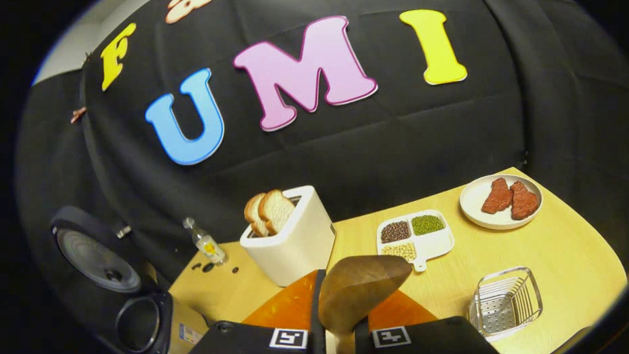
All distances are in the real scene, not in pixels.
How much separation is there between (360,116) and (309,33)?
32.7cm

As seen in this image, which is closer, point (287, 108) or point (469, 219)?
point (469, 219)

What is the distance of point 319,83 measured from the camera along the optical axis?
1.829 ft

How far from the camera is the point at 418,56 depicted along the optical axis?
500mm

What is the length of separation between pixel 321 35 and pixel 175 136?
0.608 m

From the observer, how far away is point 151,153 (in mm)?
662

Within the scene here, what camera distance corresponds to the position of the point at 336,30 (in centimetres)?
49.2

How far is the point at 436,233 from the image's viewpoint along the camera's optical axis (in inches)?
15.19

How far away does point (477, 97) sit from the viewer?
1.704ft

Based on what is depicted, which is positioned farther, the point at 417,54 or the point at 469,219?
the point at 417,54

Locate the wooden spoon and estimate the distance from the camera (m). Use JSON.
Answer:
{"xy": [359, 292], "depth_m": 0.069}

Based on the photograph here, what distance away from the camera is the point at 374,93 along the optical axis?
555 millimetres

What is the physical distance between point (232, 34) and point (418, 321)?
2.602 ft

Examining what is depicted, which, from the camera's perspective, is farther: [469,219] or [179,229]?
[179,229]

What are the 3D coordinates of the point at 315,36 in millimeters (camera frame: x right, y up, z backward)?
(-9, 459, -503)

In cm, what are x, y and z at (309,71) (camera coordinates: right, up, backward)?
(-2.2, 33.7, -54.4)

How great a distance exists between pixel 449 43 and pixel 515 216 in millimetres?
611

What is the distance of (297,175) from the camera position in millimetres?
661

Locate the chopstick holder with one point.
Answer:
(505, 302)
